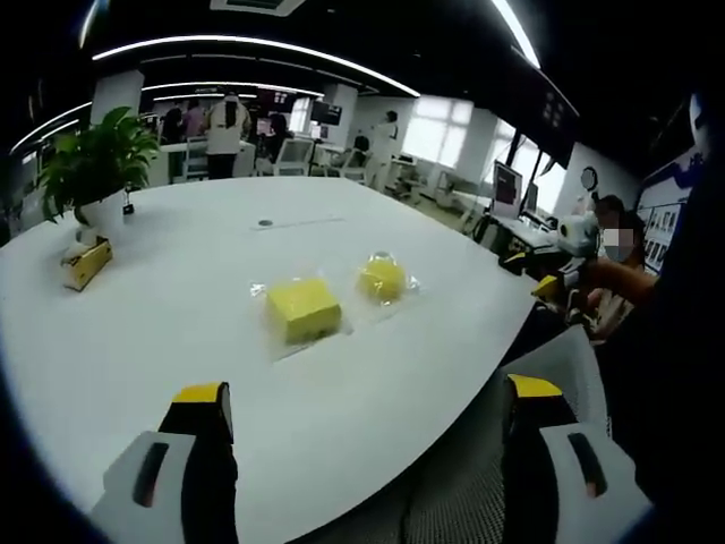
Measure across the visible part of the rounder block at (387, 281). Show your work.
Actual span ~ 8.1 cm
Edge pixels: (359, 281), (404, 281)
Span in pixels = 404 - 359 = 45 px
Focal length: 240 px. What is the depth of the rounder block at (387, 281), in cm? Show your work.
Distance = focal length * actual span / span in pixels = 240 * 8.1 / 45 = 43.2 cm
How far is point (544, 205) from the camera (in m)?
3.373
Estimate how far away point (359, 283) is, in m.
0.451
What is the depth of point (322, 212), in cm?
73.4
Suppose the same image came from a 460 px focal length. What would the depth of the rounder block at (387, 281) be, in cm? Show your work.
Distance = focal length * actual span / span in pixels = 460 * 8.1 / 45 = 82.8 cm
